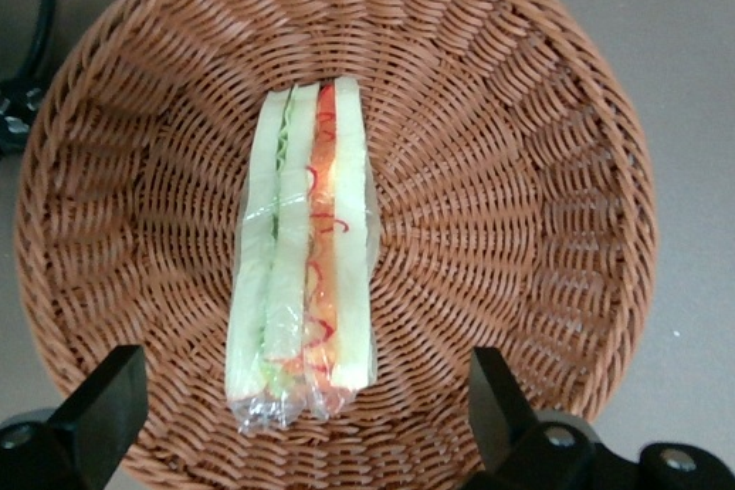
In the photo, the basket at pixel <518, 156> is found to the right of the gripper.
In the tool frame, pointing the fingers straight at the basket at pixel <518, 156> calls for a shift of 10.1 cm to the right and 4.2 cm up.
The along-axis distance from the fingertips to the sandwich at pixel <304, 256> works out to 4.4 cm.
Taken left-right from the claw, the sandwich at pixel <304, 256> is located 0.6 cm to the left.
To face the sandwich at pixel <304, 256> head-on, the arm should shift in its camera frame up.
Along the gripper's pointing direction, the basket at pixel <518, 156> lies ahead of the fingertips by 13.6 cm.
